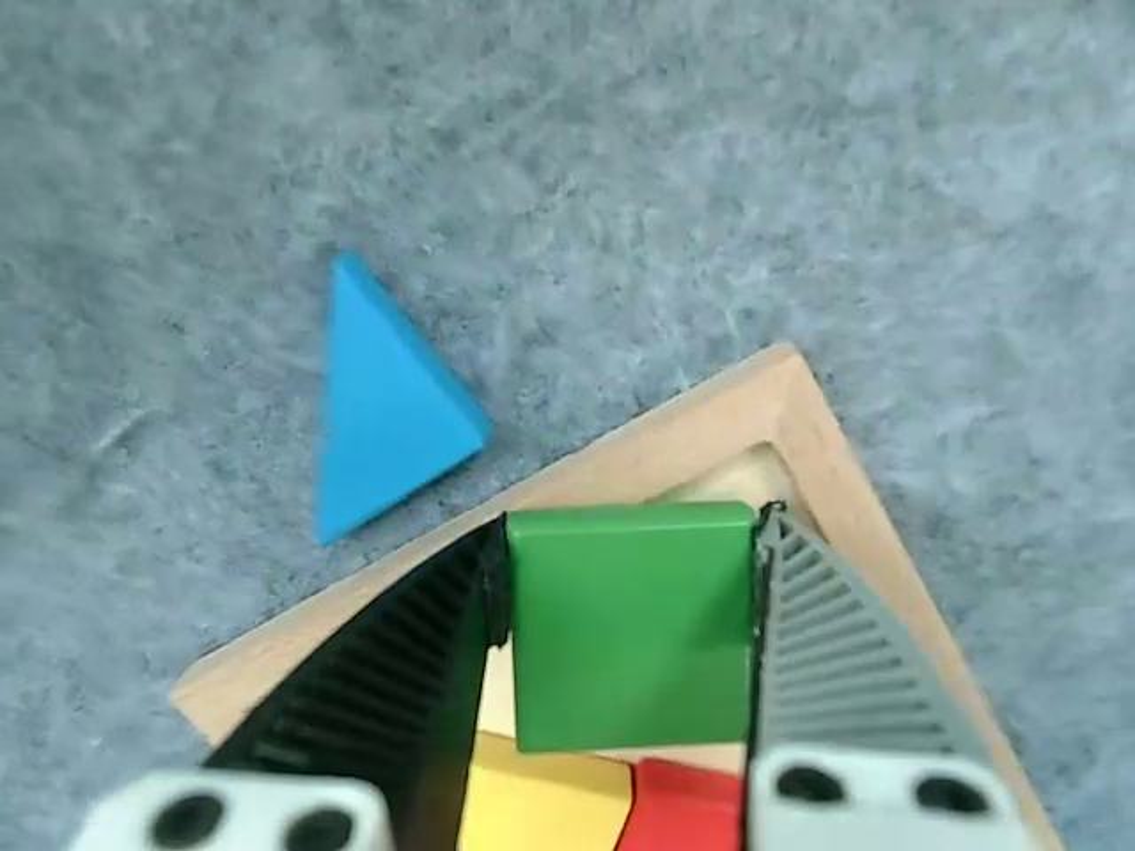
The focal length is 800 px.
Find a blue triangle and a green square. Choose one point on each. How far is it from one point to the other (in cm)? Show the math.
Blue triangle: pixel (382, 399), depth ≈ 11.8 cm
Green square: pixel (625, 621), depth ≈ 12.0 cm
Offset across the image ≈ 4.9 cm
Depth offset = 12.0 - 11.8 = 0.2 cm
Distance = √(offset across the image² + depth offset²) = √(4.9² + 0.2²) = 4.9 cm
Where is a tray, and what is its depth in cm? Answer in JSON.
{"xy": [834, 445], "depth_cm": 11.8}
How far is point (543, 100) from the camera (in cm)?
10.9
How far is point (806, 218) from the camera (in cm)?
11.4
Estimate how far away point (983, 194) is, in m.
0.112
